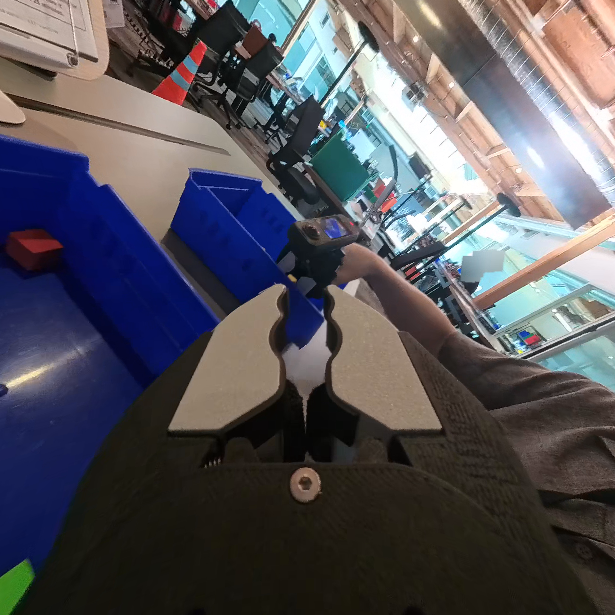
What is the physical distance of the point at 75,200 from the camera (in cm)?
24.0

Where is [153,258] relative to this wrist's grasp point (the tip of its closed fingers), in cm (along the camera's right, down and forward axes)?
(-13.6, -3.4, 8.4)

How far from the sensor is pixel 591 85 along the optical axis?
2787mm

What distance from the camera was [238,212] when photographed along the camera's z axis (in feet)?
1.834

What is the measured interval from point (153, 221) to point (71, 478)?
0.335 m

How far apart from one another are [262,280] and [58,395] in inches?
9.77

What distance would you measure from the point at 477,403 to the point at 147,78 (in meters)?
3.619

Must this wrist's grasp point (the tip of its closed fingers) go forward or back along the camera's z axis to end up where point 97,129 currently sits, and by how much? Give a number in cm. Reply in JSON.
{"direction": "forward", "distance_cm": 28.2}

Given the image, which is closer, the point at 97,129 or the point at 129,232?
the point at 129,232

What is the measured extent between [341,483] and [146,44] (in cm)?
433.9

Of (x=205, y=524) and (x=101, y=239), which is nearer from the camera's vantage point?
(x=205, y=524)

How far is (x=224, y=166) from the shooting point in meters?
0.713

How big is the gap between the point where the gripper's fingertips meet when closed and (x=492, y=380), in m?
0.423

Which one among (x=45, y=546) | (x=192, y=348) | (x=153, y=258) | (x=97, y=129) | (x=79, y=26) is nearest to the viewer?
(x=192, y=348)

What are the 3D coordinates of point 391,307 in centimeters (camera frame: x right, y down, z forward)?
(15.8, 0.0, 48.4)

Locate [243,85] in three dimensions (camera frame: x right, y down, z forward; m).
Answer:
(-0.788, -2.736, 3.182)

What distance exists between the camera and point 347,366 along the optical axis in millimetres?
80

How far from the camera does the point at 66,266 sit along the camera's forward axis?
0.860 ft

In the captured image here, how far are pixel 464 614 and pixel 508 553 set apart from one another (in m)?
0.012

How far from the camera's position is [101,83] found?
52.3 centimetres

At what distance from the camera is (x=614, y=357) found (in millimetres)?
3187

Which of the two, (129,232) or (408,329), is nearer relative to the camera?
(129,232)

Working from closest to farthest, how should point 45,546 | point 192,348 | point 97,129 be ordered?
point 192,348
point 45,546
point 97,129

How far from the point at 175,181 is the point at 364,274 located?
40.1 centimetres

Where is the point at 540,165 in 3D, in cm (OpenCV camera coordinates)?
(301.5, -184.2, 333.9)

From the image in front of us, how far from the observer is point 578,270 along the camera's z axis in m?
4.034

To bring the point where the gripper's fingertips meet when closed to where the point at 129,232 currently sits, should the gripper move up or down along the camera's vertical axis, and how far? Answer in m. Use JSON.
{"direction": "up", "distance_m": 0.058}
